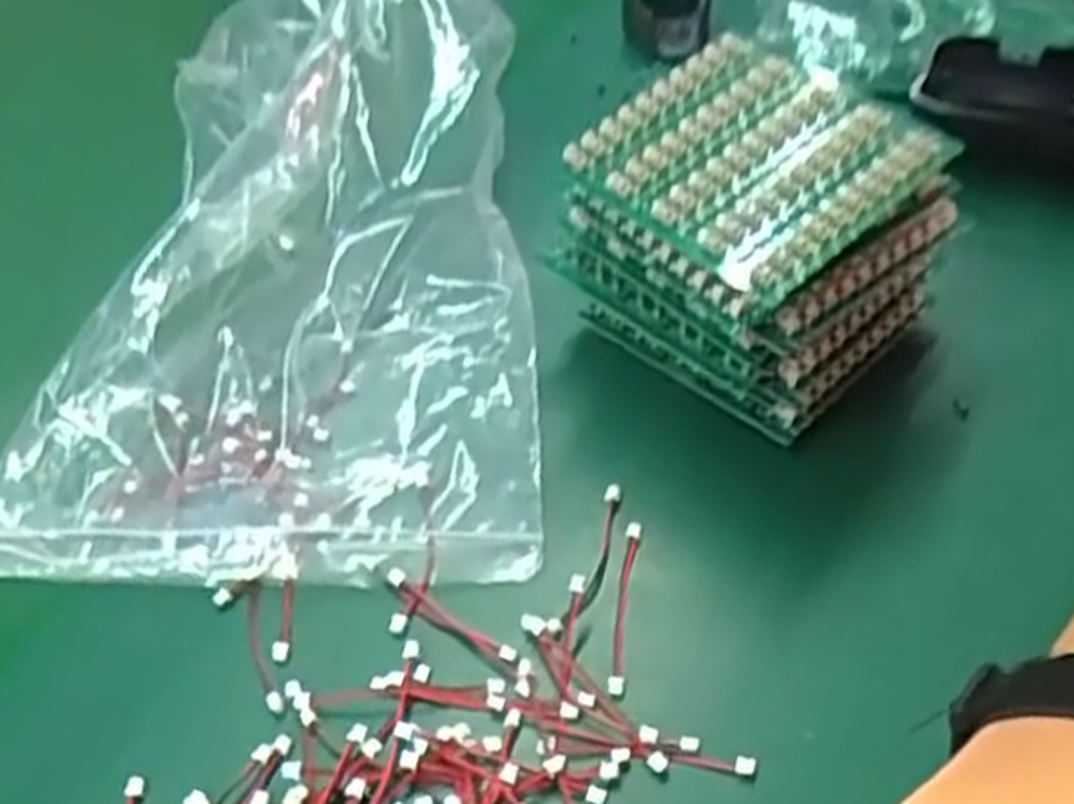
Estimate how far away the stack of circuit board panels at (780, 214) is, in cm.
39.5
